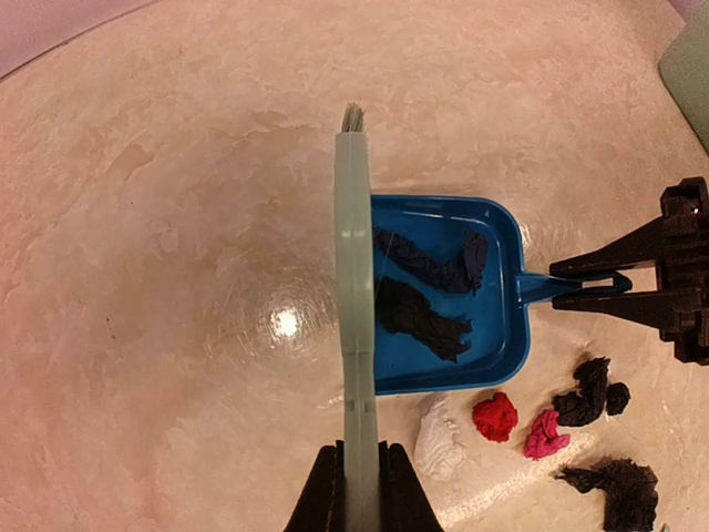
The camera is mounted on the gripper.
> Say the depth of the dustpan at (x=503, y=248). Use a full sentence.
The estimated depth of the dustpan at (x=503, y=248) from the camera is 24.5 centimeters.
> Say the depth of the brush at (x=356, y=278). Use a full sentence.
The estimated depth of the brush at (x=356, y=278) from the camera is 10.1 centimeters.
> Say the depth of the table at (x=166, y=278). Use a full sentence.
The estimated depth of the table at (x=166, y=278) from the camera is 23.9 centimeters.
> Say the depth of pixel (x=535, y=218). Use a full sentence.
The estimated depth of pixel (x=535, y=218) from the camera is 26.6 centimeters.
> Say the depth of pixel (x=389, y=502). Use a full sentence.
The estimated depth of pixel (x=389, y=502) from the camera is 6.8 centimeters.
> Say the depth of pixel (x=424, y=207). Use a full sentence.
The estimated depth of pixel (x=424, y=207) from the camera is 24.9 centimeters.
